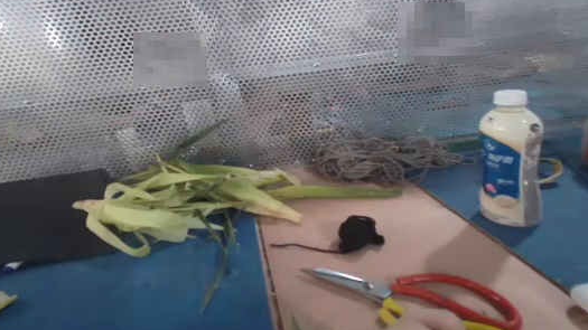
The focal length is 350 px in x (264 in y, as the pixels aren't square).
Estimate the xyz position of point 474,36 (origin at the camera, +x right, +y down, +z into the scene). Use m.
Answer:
(0.335, -0.318, 0.632)

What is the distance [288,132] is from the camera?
689 mm

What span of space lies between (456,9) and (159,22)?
0.531 meters

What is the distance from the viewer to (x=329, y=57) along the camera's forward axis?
0.602 meters

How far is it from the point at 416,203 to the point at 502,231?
109 mm

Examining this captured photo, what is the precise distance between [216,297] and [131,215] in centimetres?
18.8

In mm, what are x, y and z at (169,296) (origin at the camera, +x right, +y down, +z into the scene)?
(-136, 180, 422)

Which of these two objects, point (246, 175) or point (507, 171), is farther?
point (246, 175)

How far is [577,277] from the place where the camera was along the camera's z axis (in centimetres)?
41.0

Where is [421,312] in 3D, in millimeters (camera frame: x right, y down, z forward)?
(68, 103, 233)

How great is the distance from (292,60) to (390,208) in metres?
0.349

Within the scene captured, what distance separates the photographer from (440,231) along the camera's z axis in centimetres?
49.9

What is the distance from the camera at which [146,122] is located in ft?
2.025

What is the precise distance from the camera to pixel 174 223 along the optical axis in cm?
50.1

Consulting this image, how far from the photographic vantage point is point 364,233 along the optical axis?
474mm

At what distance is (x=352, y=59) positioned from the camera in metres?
0.617

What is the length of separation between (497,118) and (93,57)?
605mm

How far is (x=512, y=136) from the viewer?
0.426 metres

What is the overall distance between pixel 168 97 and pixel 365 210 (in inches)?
15.93
